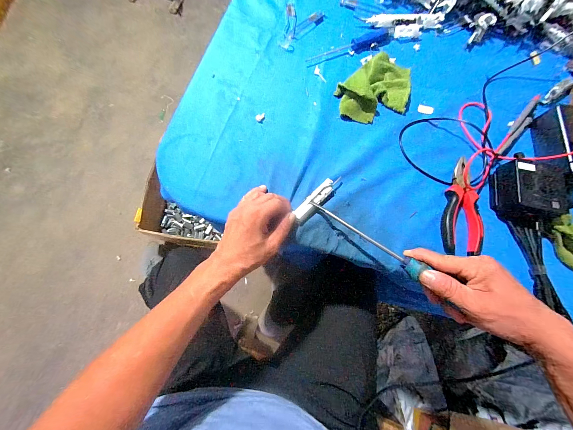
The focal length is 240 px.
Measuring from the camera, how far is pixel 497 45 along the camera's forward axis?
1.609 feet

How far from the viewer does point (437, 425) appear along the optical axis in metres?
0.70

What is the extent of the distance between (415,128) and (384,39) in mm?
202

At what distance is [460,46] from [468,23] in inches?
2.19

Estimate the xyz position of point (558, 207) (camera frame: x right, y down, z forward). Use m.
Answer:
(0.387, -0.011, 0.345)

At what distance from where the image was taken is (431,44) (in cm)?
47.9

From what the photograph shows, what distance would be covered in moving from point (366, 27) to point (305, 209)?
15.85 inches

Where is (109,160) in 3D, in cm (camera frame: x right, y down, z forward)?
(-75.8, -23.2, 104.1)

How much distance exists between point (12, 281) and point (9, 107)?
77.8 centimetres

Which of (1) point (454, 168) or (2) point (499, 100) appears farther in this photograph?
(2) point (499, 100)

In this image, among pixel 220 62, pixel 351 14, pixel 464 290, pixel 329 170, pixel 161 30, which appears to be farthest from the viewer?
pixel 161 30

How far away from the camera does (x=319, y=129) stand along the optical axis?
1.344 feet

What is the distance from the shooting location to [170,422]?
1.113ft

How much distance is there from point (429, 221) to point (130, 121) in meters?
1.23

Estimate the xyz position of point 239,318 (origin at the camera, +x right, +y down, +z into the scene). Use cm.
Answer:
(-17.5, 38.6, 90.0)

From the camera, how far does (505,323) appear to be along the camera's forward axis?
9.31 inches

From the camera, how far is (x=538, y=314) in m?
0.23

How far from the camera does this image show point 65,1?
51.59 inches

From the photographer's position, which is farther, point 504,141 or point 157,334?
point 504,141

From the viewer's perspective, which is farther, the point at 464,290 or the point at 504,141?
the point at 504,141

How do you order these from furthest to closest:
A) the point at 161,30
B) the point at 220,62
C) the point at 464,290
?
the point at 161,30 → the point at 220,62 → the point at 464,290

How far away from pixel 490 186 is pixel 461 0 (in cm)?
40.7

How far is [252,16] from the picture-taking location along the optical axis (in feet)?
1.56
